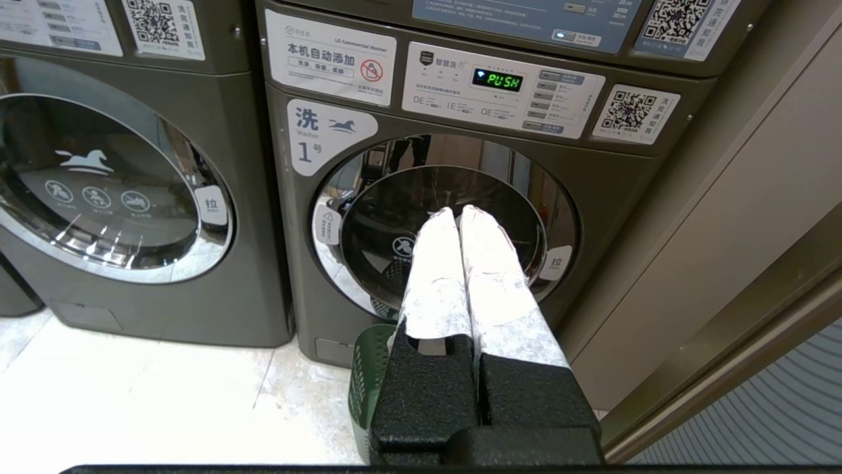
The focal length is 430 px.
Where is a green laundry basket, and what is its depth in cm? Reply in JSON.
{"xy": [370, 363], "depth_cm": 101.4}
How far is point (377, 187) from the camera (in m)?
0.78
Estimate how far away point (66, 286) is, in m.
1.07
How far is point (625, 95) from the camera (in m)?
0.61
